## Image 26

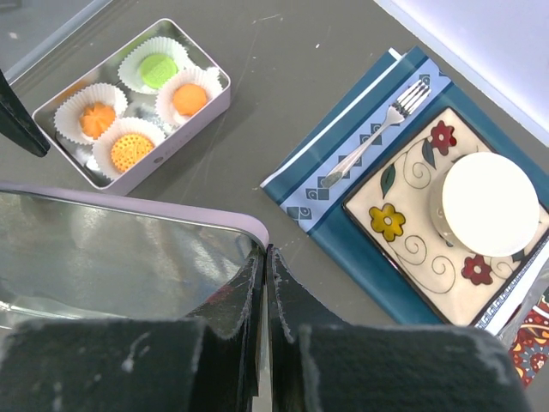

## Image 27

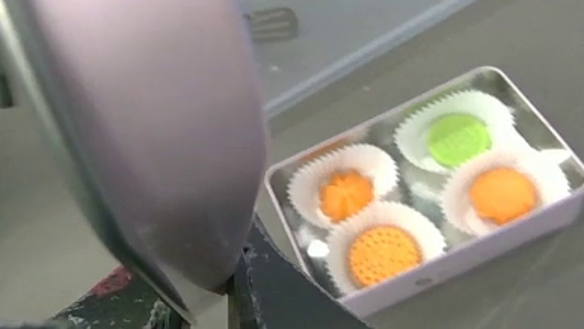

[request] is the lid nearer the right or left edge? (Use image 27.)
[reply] left
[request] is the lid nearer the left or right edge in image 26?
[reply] right
